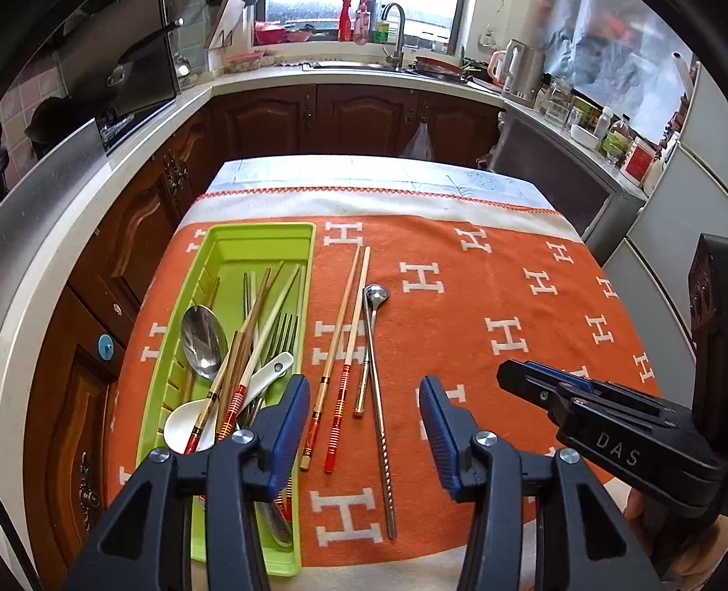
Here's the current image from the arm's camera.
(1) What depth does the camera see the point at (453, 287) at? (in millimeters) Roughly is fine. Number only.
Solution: 311
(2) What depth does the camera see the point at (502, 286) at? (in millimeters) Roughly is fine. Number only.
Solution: 322
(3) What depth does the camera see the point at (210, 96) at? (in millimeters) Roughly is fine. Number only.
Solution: 649
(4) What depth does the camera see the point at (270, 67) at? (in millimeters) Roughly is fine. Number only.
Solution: 883
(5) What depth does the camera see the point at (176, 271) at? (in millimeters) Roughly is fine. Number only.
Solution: 283
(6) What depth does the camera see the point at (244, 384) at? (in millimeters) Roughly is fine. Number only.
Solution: 194
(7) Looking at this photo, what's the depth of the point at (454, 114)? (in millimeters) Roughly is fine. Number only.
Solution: 908
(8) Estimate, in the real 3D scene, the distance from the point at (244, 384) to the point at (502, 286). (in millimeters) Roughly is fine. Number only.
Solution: 296
